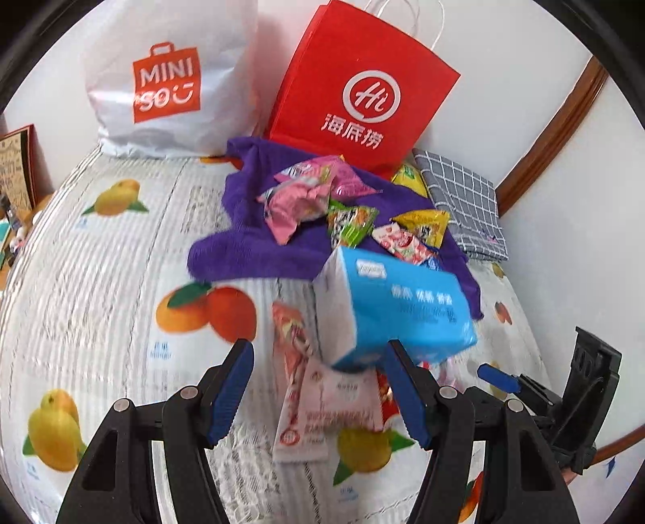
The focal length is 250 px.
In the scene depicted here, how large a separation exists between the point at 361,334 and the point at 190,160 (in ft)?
1.014

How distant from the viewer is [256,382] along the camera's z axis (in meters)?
0.166

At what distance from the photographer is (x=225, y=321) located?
0.183m

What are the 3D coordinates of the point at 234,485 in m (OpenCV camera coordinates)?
(-0.055, 0.134, 0.113)

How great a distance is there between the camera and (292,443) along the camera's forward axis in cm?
14.1

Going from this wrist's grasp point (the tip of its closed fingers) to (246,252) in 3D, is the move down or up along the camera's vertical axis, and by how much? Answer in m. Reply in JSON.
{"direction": "up", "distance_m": 0.057}

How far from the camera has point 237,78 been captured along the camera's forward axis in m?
0.206

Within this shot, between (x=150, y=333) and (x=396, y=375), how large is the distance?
16.7 centimetres

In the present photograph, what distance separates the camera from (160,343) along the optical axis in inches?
5.91

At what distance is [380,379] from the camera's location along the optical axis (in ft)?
0.623

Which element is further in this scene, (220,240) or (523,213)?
(523,213)

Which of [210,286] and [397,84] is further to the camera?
[397,84]

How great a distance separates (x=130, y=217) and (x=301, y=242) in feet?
0.617

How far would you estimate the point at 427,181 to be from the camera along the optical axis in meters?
0.422

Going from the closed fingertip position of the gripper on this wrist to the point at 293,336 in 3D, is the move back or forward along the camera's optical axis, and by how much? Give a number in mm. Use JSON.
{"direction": "forward", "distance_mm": 43}

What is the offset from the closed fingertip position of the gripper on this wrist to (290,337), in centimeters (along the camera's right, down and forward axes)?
(-1.9, 0.7, 4.2)

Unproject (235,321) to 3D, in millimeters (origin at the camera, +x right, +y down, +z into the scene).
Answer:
(-65, 33, 186)

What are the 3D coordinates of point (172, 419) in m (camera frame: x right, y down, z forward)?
(-0.044, 0.043, 0.057)

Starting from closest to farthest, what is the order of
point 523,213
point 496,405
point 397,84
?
point 496,405, point 397,84, point 523,213

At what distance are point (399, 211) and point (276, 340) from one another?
31.8 cm

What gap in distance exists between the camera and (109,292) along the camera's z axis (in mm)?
149

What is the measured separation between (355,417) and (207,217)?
0.748 feet

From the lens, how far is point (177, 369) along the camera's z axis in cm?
14.6

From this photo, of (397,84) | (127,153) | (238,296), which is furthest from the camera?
(397,84)

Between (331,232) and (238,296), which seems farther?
(331,232)

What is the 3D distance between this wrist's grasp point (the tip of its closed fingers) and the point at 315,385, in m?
0.048

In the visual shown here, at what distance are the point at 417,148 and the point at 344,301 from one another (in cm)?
46.8
